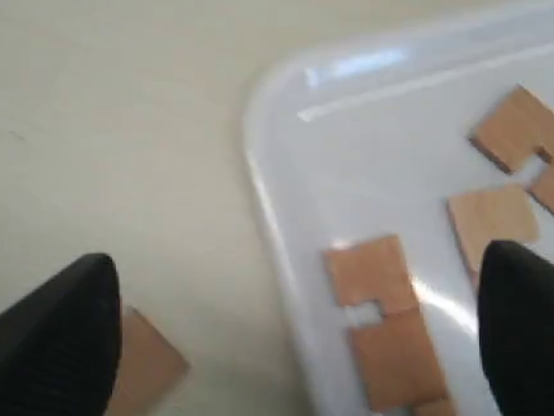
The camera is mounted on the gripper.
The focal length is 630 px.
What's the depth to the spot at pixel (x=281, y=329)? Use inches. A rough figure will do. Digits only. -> 9
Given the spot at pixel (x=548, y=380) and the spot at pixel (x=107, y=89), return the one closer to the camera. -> spot at pixel (x=548, y=380)
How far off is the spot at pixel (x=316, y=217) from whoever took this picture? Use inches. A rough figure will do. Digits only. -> 9
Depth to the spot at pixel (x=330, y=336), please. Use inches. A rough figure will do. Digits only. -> 8
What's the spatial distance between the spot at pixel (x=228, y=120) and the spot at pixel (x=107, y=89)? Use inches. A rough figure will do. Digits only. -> 2
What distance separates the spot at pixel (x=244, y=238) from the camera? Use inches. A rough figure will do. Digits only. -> 9
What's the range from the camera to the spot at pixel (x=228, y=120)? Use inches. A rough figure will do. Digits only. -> 9
